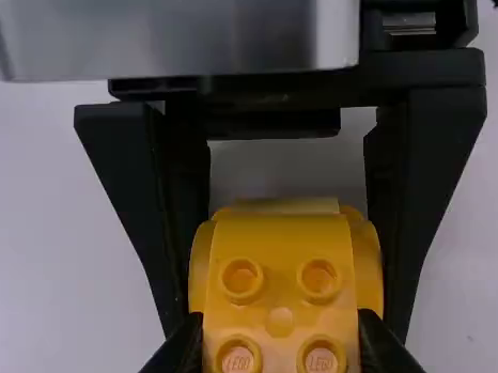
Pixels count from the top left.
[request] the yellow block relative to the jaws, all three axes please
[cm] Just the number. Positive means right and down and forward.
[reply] -0.1, -1.6, 0.2
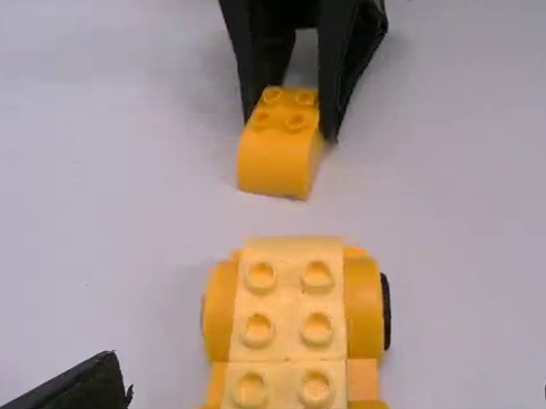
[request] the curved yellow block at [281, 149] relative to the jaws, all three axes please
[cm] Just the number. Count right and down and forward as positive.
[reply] -2.3, -1.5, 11.2
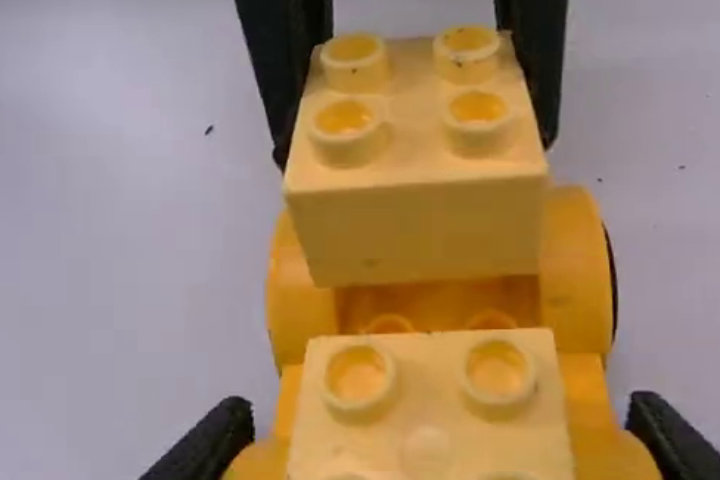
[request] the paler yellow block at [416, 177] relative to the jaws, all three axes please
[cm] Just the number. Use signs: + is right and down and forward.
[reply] -0.4, -4.5, -0.1
